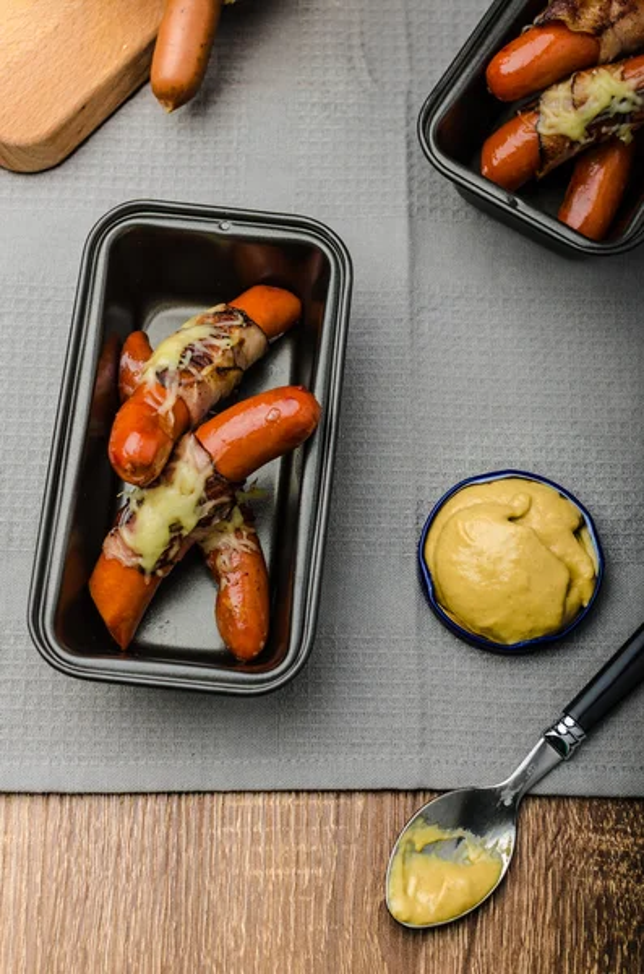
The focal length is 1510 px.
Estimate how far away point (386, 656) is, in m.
0.656
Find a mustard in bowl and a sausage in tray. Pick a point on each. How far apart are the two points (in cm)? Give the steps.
Mustard in bowl: at (510, 560), depth ≈ 62.8 cm
Sausage in tray: at (193, 500), depth ≈ 59.6 cm
Offset in the image plane ≈ 13.1 cm
Depth offset = 62.8 − 59.6 = 3.2 cm
Straight-line distance = √(offset in the image plane² + depth offset²) = √(13.1² + 3.2²) = 13.5 cm
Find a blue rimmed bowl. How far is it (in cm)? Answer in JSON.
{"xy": [482, 638], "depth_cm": 64.7}
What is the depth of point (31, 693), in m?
0.643
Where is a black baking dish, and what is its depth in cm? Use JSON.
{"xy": [83, 484], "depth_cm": 60.6}
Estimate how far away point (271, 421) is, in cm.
58.9
